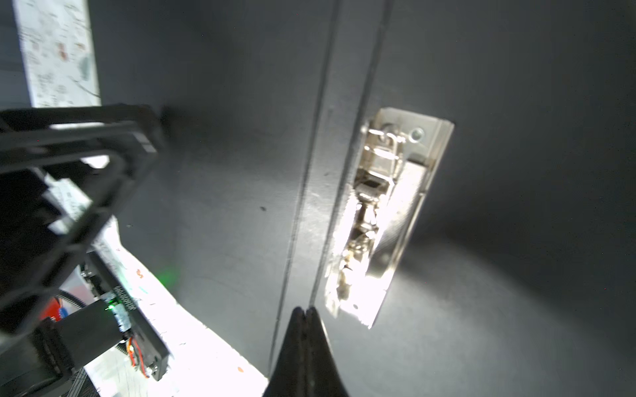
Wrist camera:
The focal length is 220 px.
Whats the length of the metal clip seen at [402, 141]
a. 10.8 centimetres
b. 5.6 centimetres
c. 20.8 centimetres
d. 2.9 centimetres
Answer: a. 10.8 centimetres
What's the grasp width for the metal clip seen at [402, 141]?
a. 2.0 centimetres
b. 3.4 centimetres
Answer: b. 3.4 centimetres
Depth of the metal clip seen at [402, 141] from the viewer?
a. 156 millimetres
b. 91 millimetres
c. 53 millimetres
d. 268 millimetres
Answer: b. 91 millimetres
